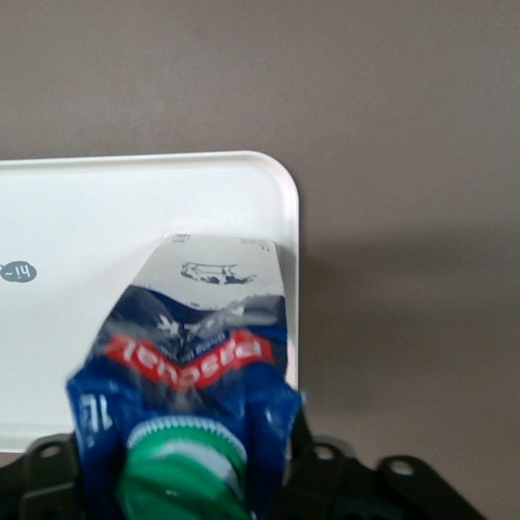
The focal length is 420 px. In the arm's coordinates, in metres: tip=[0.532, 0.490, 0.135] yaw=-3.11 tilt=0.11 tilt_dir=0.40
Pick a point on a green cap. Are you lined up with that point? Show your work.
Green cap: pixel (179, 465)
Going straight down, the gripper lands at: (233, 314)
Error right in the image ≈ 0.007 m (measured in the arm's xy plane; from this camera angle, the point appears left of the landing spot)
Error up in the image ≈ 0.025 m (measured in the arm's xy plane; from this camera angle, the point appears below the landing spot)
Image right, in the arm's axes = (cos(yaw), sin(yaw)) = (cos(-3.11), sin(-3.11)) = (-1.000, -0.032)
Image up, in the arm's axes = (-sin(yaw), cos(yaw)) = (0.032, -1.000)
Move = error right × image right + error up × image up = 0.007 × (-1.000, -0.032) + 0.025 × (0.032, -1.000) = (-0.006, -0.025) m
New position = tip + move = (0.532, 0.490) + (-0.006, -0.025) = (0.526, 0.465) m
Length of the move = √((-0.006)² + (-0.025)²) = 0.026 m
Lined up (within 0.02 m)? 0.026 ≥ 0.02, so no
